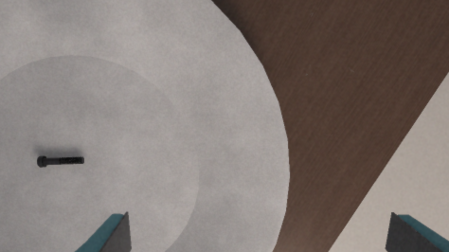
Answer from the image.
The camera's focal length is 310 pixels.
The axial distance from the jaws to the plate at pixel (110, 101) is eight centimetres.
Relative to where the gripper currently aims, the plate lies seven centimetres to the left and four centimetres up.
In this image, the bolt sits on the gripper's left.
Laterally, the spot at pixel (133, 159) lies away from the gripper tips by six centimetres to the left.
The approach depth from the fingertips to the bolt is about seven centimetres.
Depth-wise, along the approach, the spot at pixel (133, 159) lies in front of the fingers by seven centimetres.
